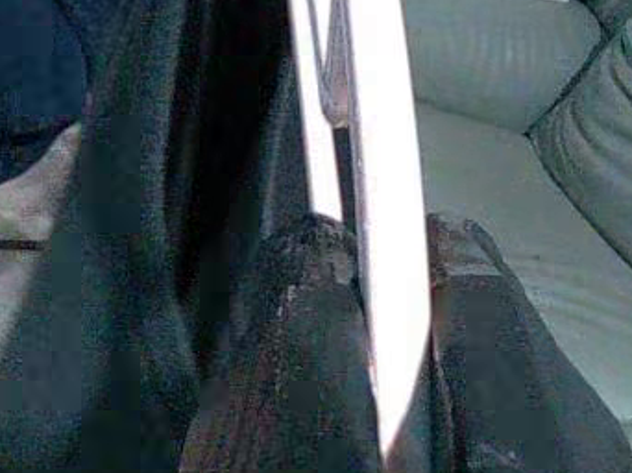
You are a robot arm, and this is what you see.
What's the camera depth reading for the point at (x=285, y=387)? Round it.
Answer:
approx. 0.06 metres
I'd like to know the distance between the point at (x=509, y=19) and the point at (x=503, y=115). Round it.
Answer:
approx. 0.14 metres
Depth of the point at (x=503, y=115) from the viewer? Round it.
Answer:
approx. 1.06 metres
Give the depth of the point at (x=509, y=19) relative to the camera. Round it.
Answer:
approx. 1.04 metres
Estimate how far the point at (x=573, y=37) lies from the point at (x=618, y=276) in the physical scene. Round it.
Answer:
approx. 0.41 metres
Ranking the point at (x=618, y=276) and the point at (x=553, y=411) by distance from the camera, which comes out farther?
Answer:
the point at (x=618, y=276)
